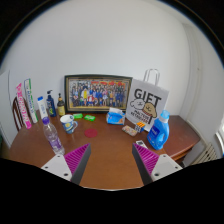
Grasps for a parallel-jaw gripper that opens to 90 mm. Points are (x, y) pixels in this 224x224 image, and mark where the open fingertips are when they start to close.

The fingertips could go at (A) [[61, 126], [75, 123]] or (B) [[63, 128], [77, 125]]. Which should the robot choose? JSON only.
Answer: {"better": "A", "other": "slips"}

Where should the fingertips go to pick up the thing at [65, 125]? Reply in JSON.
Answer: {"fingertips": [[61, 126], [75, 123]]}

